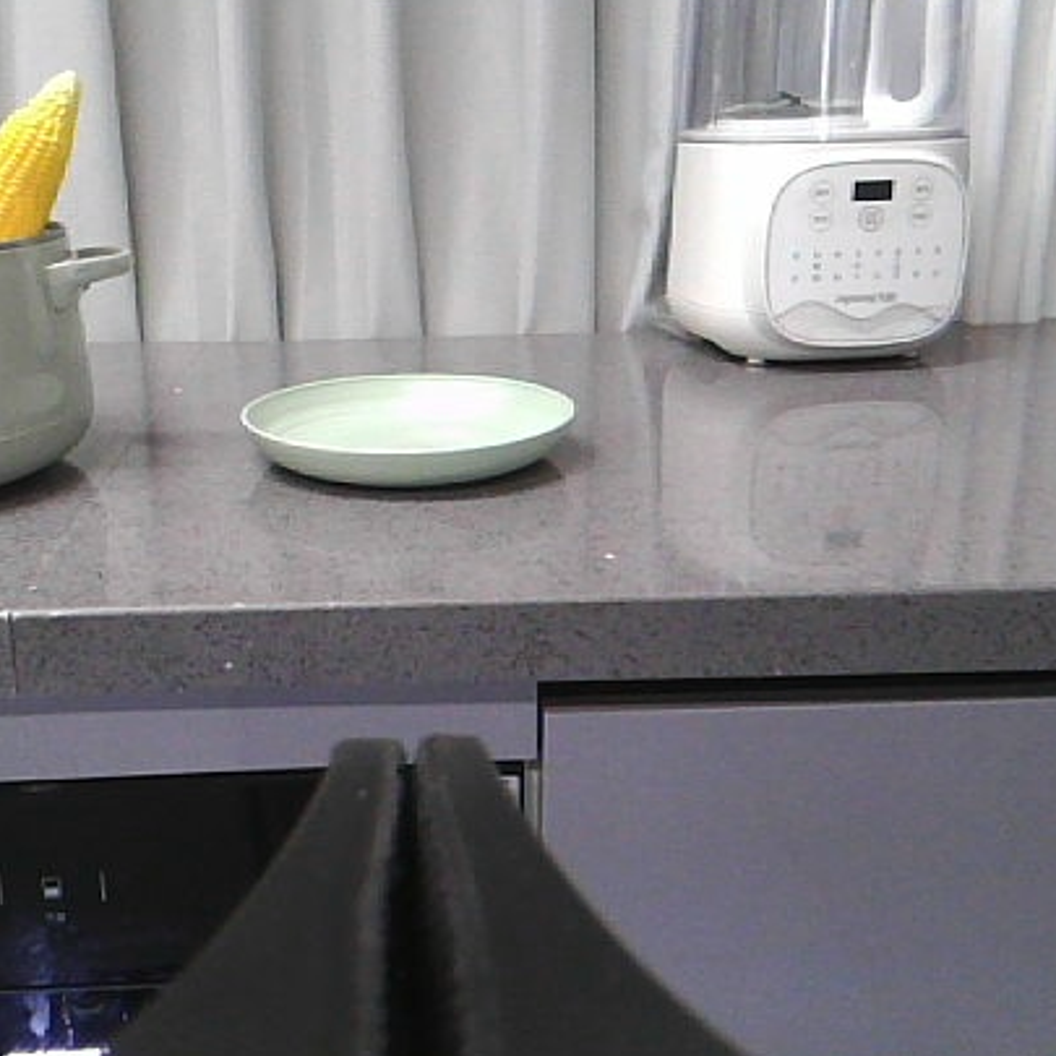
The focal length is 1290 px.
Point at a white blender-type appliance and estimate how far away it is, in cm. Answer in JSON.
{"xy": [820, 173], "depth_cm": 91.5}
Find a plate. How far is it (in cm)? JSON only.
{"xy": [421, 426], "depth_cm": 80.1}
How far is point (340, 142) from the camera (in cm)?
110.7
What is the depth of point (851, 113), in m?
0.963
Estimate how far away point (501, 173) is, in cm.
112.0
